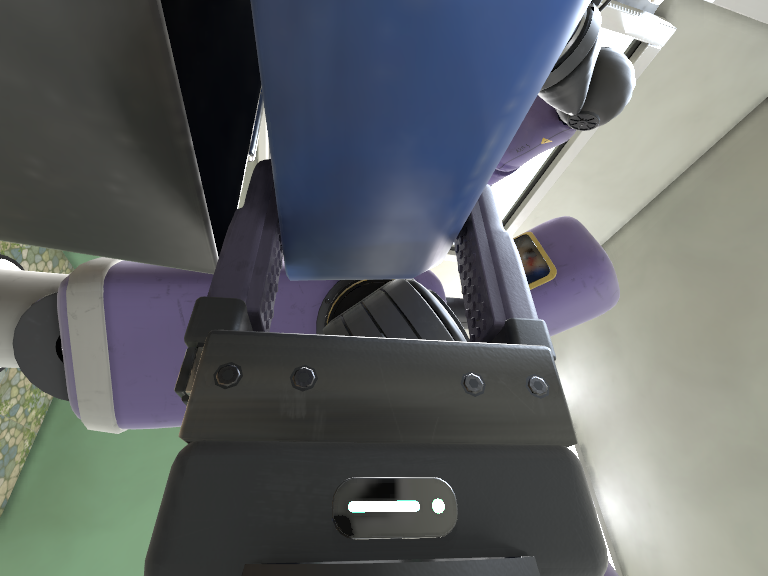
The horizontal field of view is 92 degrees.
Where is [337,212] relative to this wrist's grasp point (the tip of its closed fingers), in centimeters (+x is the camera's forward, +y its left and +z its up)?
(-3.2, 0.9, -1.4)

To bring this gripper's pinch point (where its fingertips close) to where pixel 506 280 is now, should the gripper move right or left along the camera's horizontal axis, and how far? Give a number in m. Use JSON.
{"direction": "right", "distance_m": 0.035}

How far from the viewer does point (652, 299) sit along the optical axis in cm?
164.1

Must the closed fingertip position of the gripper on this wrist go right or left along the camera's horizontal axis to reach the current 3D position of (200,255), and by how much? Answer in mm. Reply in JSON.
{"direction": "left", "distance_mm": 51}

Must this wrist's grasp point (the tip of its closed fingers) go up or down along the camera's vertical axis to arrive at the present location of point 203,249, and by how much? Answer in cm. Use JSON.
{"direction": "down", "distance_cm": 2.2}

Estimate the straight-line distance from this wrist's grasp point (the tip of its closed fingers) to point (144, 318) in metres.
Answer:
0.256

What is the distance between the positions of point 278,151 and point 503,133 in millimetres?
47

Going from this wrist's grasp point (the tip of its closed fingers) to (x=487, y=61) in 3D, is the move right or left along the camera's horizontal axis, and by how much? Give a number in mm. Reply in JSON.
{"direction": "right", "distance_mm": 20}

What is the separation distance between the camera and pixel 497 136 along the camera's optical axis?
0.079 meters

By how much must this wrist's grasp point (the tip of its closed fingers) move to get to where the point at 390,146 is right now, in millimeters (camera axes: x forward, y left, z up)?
(-49, -4, -4)

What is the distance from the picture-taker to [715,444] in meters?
1.354

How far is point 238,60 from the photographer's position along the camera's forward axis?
0.177 meters

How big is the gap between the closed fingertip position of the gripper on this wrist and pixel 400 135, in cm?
5.2

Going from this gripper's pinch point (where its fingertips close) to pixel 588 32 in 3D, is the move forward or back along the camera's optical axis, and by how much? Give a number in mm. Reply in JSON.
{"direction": "forward", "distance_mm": 145}

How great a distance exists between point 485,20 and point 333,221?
0.179 feet

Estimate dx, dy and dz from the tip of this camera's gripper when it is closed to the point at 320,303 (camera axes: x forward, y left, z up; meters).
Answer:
(0.204, 0.054, -0.047)

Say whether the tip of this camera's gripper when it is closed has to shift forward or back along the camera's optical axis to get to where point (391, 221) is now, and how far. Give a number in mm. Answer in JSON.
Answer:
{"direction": "back", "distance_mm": 27}

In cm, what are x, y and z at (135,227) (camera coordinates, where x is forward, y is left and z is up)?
(9.7, 6.5, 1.6)

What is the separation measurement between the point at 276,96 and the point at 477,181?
0.050 m

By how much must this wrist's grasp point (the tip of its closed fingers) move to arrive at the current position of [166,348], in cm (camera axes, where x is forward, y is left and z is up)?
(17.4, 17.3, -8.2)
